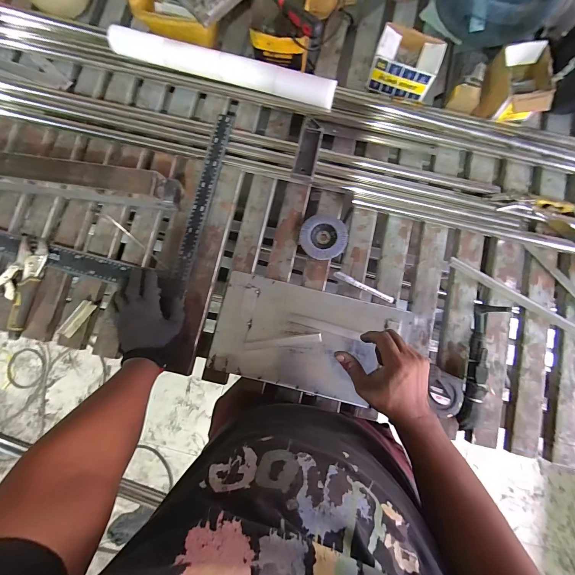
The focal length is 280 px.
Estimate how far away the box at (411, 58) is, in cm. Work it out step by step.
Opposite edges: (415, 30), (396, 98)
Physical size across the view ~ 15.3 cm
Apparent size = sqrt((415 - 396)**2 + (98 - 30)**2) = 71 px
Depth = focal length * physical size / apparent size = 280 * 15.3 / 71 = 60.3 cm
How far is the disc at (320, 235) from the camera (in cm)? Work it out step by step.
Opposite edges: (298, 237), (348, 237)
Physical size across the view ~ 10.4 cm
Apparent size = 348 - 298 = 50 px
Depth = focal length * physical size / apparent size = 280 * 10.4 / 50 = 58.2 cm
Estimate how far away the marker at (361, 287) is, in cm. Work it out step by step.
Opposite edges: (334, 273), (394, 303)
Physical size across the view ~ 13.9 cm
Apparent size = sqrt((394 - 334)**2 + (303 - 273)**2) = 67 px
Depth = focal length * physical size / apparent size = 280 * 13.9 / 67 = 58.1 cm
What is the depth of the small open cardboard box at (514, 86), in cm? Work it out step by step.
Opposite edges: (481, 87), (555, 87)
Physical size across the view ~ 15.7 cm
Apparent size = 555 - 481 = 74 px
Depth = focal length * physical size / apparent size = 280 * 15.7 / 74 = 59.4 cm
